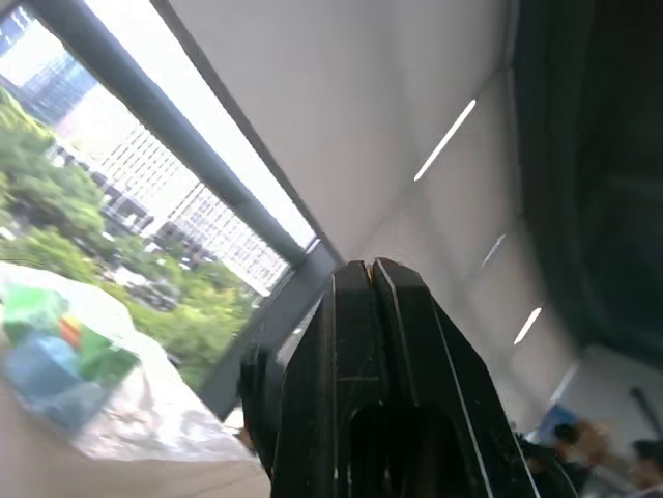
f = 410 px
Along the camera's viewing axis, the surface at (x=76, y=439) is 44.3 cm out.
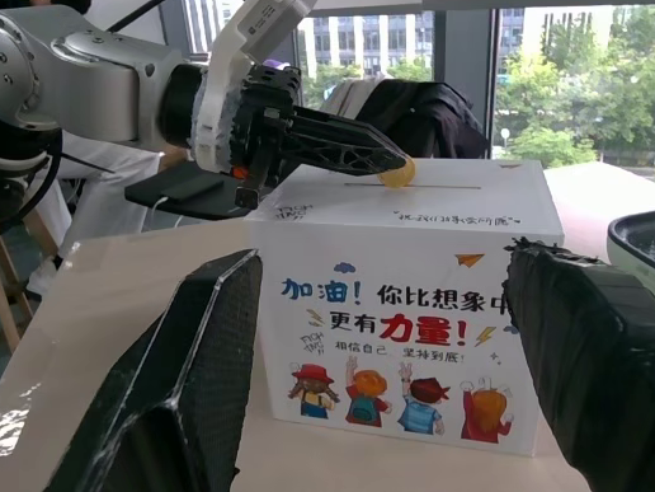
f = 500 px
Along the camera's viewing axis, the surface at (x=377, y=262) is 27.0 cm out.
